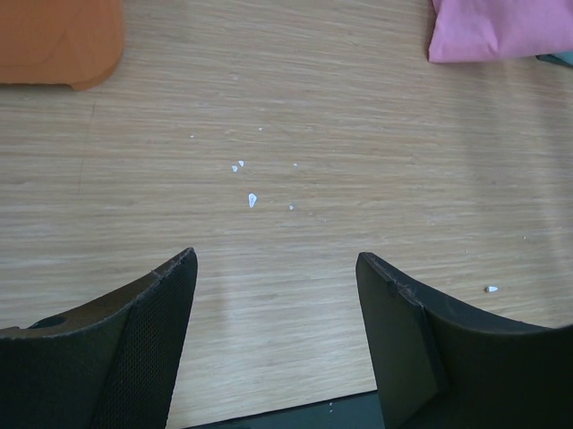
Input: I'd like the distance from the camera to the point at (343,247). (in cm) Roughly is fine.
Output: About 42 cm.
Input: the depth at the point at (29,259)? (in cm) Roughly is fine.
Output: The point at (29,259) sits about 32 cm away.
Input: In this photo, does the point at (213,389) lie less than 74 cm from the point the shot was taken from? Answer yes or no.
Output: yes
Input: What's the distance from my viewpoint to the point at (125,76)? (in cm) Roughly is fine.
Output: Estimated at 39 cm.
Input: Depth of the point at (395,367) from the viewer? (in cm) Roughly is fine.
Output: About 10 cm.
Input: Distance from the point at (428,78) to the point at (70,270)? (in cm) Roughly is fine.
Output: Straight line: 53 cm.
